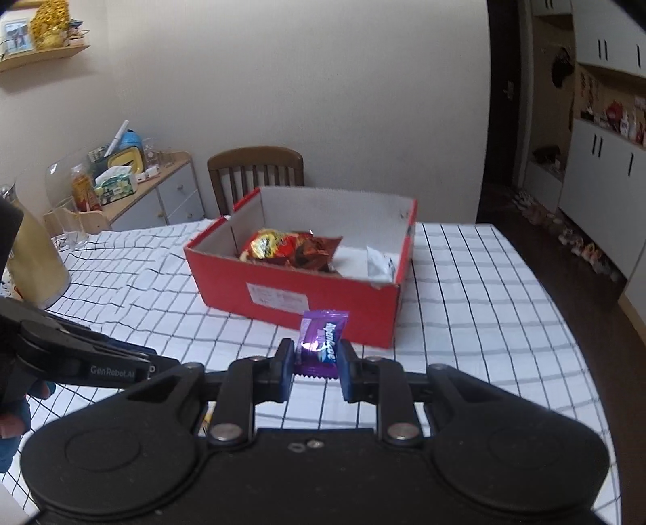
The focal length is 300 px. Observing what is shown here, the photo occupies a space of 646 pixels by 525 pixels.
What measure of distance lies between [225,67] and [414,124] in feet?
2.592

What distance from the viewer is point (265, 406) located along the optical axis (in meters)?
0.302

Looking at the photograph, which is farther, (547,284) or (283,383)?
(547,284)

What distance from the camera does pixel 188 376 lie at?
8.1cm

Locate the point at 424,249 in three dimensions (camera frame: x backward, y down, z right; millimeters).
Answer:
(-510, -45, 192)

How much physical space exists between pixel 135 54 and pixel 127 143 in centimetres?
43.0

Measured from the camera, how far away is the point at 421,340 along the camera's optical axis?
355 millimetres

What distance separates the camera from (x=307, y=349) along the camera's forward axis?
14.5 centimetres

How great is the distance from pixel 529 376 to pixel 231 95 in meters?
1.270

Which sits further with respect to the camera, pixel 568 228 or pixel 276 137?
pixel 568 228

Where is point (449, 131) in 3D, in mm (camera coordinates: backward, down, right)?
(-1038, -584, 538)

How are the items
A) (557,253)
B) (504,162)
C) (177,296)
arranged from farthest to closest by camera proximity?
(504,162) → (557,253) → (177,296)

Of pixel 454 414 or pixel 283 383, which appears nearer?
pixel 454 414

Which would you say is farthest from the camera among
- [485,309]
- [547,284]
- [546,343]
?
[547,284]

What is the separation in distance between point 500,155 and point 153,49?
297.4 cm

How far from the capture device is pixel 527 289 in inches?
15.84

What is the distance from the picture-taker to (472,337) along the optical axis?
0.347 meters

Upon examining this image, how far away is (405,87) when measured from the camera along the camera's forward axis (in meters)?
0.952

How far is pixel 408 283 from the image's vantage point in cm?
44.3

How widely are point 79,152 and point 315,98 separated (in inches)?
38.21

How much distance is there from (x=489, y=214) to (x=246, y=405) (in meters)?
2.604

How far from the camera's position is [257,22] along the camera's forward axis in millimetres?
823

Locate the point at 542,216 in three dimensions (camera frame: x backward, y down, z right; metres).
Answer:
(-1.961, -0.495, 1.896)
